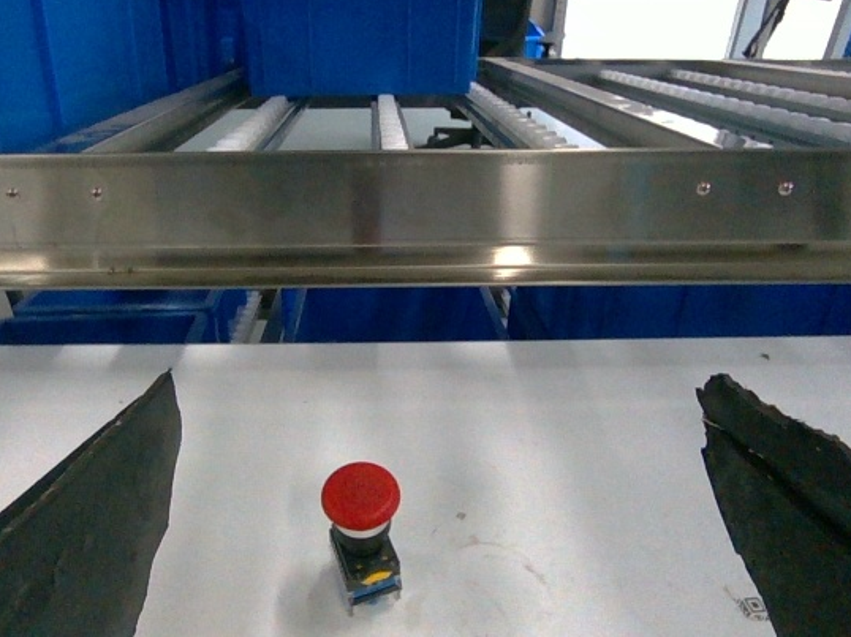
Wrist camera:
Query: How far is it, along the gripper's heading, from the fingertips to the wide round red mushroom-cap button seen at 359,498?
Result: 133 millimeters
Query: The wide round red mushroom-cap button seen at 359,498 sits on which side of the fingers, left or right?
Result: left
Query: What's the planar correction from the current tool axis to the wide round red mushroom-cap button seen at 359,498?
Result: left by 16 millimeters; down by 178 millimeters
